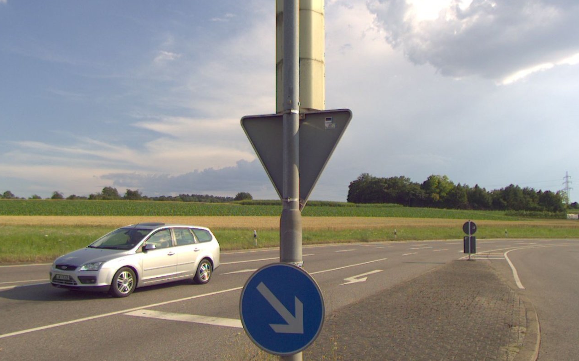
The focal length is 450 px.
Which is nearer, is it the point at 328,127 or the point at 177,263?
the point at 328,127

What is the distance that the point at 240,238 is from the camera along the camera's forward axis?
1101 inches

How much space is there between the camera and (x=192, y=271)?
11.0m

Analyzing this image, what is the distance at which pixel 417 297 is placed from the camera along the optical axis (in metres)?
8.25

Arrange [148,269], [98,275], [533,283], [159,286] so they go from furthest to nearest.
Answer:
[533,283] > [159,286] > [148,269] > [98,275]

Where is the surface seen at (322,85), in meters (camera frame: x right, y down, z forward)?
(0.25, -0.69, 3.46)

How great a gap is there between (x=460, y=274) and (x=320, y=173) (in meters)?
10.9

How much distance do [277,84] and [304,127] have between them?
426mm

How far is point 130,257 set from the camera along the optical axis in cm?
918

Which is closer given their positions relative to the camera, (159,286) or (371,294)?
(371,294)

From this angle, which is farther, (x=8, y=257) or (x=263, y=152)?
(x=8, y=257)

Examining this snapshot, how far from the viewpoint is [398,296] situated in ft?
28.4

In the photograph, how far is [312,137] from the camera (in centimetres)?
328

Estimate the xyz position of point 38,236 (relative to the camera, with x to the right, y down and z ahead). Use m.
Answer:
(-11.12, 2.38, 19.26)

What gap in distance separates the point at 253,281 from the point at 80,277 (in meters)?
4.34

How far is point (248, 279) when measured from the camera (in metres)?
11.7

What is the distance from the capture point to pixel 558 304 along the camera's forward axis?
28.8ft

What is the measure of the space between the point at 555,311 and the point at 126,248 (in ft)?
27.0

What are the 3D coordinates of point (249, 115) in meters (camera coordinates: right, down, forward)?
(-0.30, -0.46, 3.34)

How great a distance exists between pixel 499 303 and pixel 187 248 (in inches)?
269

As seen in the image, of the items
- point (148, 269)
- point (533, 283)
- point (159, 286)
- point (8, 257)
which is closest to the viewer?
point (148, 269)

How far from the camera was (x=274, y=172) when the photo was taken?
10.8 feet

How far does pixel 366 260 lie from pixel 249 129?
15.8 meters
